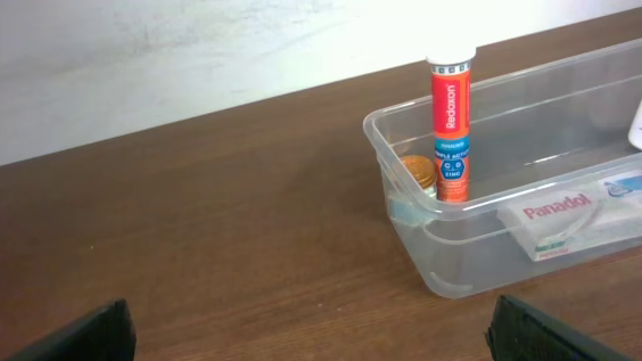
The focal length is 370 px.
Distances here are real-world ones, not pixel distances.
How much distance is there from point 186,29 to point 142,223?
0.294 metres

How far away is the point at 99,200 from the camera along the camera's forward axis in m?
0.453

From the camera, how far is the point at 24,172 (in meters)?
0.556

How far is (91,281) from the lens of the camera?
1.128 ft

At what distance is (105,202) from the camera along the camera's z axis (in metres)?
0.448

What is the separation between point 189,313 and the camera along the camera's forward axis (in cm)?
29.6

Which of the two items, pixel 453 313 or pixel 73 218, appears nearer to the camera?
pixel 453 313

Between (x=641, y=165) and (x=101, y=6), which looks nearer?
(x=641, y=165)

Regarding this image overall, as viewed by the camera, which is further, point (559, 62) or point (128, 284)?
point (128, 284)

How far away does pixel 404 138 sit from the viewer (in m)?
0.310

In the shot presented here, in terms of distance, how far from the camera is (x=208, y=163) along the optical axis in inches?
18.80

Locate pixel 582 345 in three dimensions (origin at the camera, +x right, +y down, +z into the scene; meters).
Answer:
(0.047, 0.030, 0.067)

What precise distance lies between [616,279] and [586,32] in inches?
19.72

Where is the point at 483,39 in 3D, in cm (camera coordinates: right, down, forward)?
(26.8, -23.3, 61.6)

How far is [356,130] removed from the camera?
1.562 ft

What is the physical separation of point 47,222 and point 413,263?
0.430 meters

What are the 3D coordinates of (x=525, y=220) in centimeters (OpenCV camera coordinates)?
(12.4, 2.4, 22.5)

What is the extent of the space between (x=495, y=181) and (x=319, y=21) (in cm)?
35.6

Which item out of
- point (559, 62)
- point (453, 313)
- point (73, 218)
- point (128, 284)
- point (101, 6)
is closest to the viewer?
point (453, 313)

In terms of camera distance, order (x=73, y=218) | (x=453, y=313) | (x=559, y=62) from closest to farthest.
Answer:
(x=453, y=313)
(x=559, y=62)
(x=73, y=218)

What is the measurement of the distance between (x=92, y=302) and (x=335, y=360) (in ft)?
0.747

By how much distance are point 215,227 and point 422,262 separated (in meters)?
0.214

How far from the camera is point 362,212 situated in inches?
13.95
